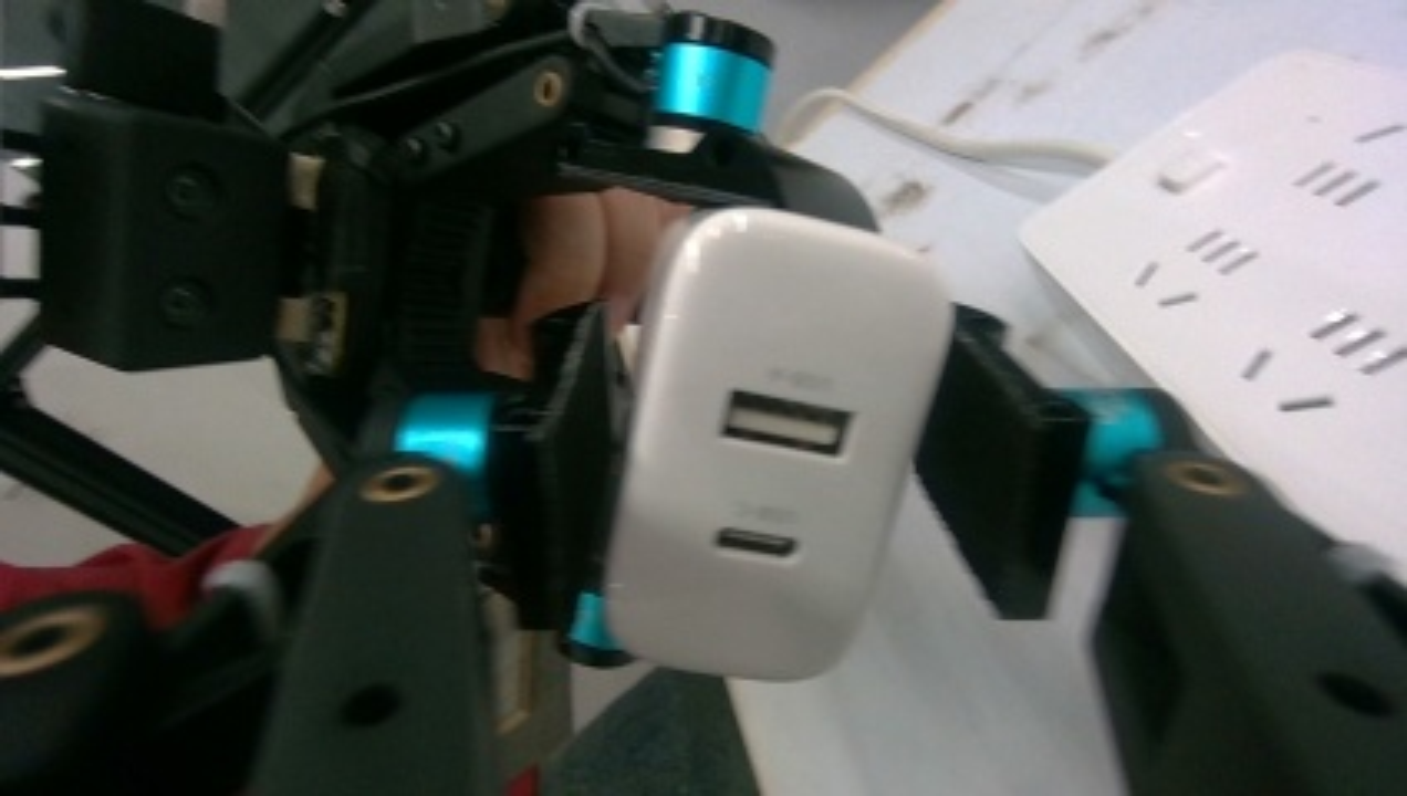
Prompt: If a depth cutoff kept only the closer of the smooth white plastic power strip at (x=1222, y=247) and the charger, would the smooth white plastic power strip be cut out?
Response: yes

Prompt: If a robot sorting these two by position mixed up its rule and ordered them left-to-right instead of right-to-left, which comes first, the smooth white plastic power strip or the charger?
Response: the charger

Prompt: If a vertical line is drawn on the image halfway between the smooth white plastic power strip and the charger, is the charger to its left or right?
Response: left

